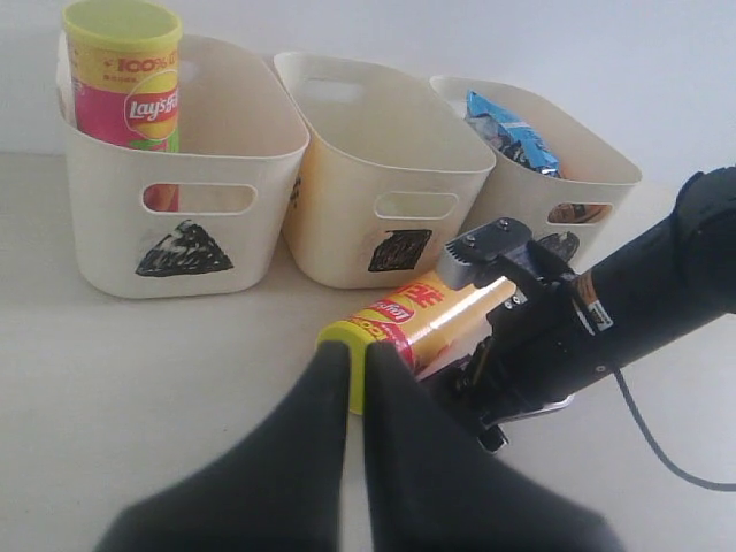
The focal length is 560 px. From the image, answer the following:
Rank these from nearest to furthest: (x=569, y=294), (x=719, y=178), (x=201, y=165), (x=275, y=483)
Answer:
(x=275, y=483), (x=719, y=178), (x=569, y=294), (x=201, y=165)

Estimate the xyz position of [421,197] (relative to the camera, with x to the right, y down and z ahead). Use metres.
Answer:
(0.049, -0.047, 0.494)

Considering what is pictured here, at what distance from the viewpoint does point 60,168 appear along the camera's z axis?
1.966 ft

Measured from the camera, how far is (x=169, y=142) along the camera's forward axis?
0.41m

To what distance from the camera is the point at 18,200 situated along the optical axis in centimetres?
53.9

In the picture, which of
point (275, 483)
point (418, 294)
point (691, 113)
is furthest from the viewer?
point (691, 113)

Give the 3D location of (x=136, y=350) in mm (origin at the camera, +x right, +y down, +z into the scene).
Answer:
(-174, 76, 432)

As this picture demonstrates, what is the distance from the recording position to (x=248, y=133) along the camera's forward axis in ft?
1.93

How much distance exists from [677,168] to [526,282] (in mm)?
779

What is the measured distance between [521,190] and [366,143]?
0.815 feet

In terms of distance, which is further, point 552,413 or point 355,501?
point 552,413

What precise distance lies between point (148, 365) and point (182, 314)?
0.196 ft

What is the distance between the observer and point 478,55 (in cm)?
70.8

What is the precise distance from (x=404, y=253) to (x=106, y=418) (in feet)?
0.94

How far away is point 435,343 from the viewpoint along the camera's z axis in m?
0.44

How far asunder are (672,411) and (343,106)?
476mm

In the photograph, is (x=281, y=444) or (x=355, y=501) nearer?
(x=281, y=444)

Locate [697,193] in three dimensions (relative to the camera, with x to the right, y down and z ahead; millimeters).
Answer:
(170, -29, 293)

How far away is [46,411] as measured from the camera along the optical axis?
1.229 ft

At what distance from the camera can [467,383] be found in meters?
0.41

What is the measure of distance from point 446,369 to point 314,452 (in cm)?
37.6

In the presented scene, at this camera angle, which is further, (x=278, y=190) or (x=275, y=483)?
(x=278, y=190)

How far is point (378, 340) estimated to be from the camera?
0.41 meters
